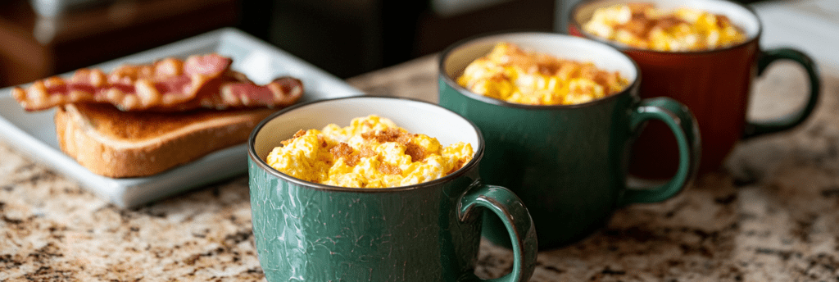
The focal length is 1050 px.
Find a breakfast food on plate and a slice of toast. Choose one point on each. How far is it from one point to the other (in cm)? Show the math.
Breakfast food on plate: pixel (163, 86), depth ≈ 57.8 cm
Slice of toast: pixel (147, 136), depth ≈ 56.9 cm
Gap in the image plane ≈ 2.8 cm
Depth gap = 57.8 - 56.9 = 0.9 cm
Distance = √(gap in the image plane² + depth gap²) = √(2.8² + 0.9²) = 2.9 cm
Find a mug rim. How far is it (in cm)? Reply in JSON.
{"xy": [355, 188], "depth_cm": 42.4}
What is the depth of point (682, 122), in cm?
50.9
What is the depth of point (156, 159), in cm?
55.3
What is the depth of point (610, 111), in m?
0.502
